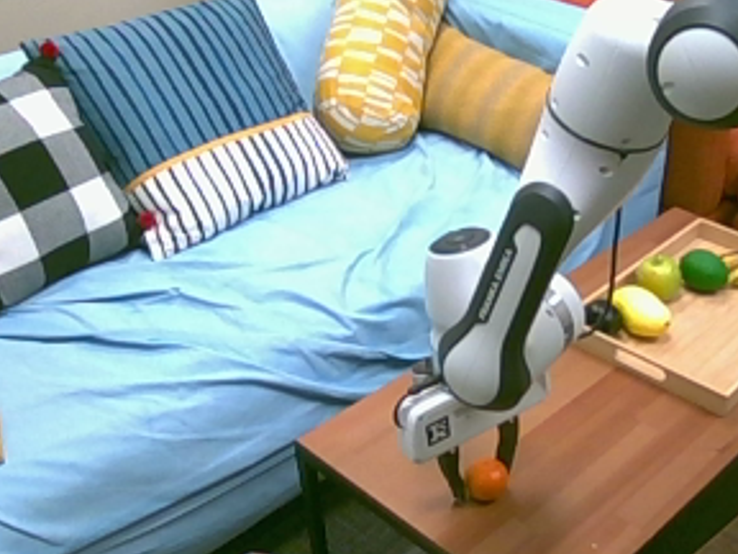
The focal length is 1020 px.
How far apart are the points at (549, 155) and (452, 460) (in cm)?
43.3
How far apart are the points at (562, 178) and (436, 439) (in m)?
0.39
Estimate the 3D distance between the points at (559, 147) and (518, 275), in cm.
12.3
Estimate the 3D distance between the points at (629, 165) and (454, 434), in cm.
41.5
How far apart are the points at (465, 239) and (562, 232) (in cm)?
19.1
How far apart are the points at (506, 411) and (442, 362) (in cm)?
12.4
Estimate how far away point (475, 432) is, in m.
1.19
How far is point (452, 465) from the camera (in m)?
1.20
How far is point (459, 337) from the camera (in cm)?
100.3
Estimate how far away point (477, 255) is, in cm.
105.9
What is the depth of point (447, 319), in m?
1.09
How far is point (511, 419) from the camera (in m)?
1.23
